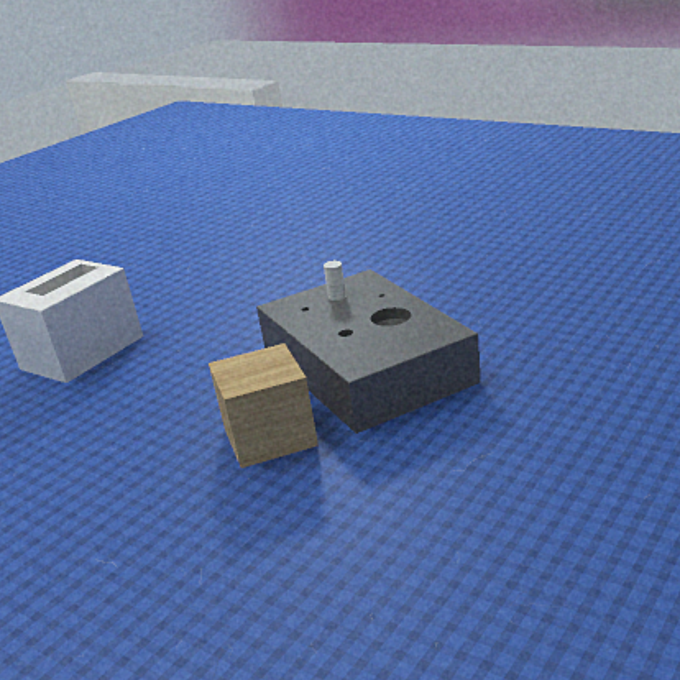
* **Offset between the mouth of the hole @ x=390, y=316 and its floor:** 0.3 inches
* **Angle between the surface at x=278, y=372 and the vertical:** 90 degrees
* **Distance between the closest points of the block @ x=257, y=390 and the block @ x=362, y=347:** 0.6 inches
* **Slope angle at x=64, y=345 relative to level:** 90 degrees
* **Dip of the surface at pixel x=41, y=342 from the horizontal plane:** 90 degrees
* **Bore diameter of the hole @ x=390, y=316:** 1.0 inches
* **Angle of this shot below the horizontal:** 27 degrees
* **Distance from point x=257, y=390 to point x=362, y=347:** 3.2 inches
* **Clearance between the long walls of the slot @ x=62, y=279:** 0.8 inches
